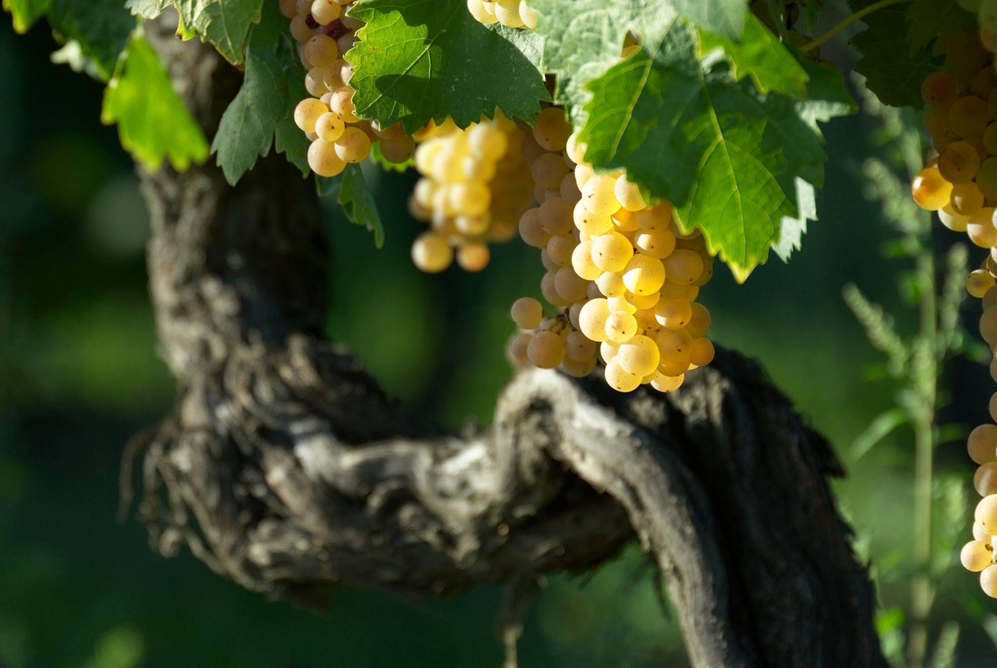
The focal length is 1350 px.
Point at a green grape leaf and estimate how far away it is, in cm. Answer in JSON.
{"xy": [711, 141], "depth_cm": 48.6}
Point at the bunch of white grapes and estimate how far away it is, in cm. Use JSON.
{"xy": [607, 272], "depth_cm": 54.3}
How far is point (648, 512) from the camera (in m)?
0.694
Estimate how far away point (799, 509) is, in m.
0.690
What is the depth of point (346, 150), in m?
0.563
